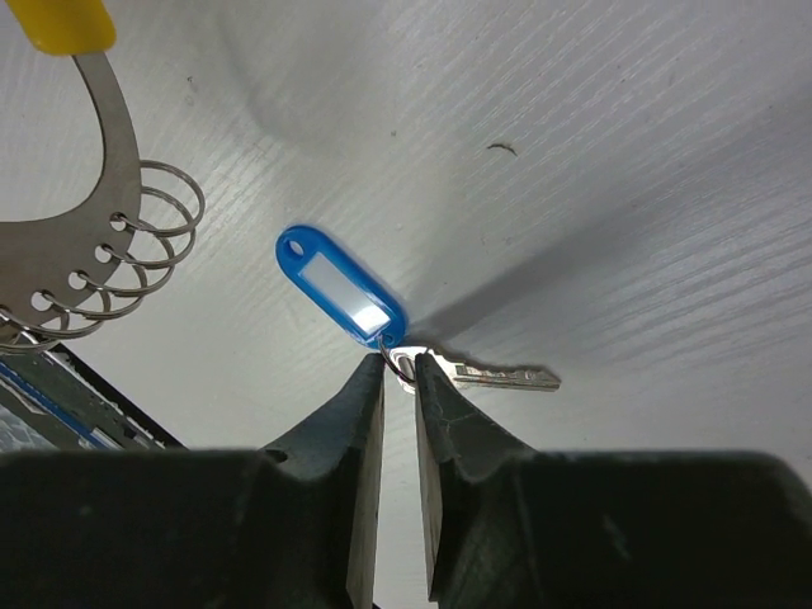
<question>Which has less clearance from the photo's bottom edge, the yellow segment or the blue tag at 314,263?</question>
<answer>The blue tag</answer>
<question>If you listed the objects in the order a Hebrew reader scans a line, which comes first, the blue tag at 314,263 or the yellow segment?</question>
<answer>The blue tag</answer>
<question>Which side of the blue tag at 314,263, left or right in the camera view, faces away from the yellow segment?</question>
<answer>Right</answer>
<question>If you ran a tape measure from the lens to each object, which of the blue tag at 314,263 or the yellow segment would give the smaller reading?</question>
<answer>The yellow segment</answer>
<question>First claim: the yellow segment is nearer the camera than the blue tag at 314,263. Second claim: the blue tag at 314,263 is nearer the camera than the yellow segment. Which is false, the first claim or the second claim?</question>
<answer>The second claim</answer>
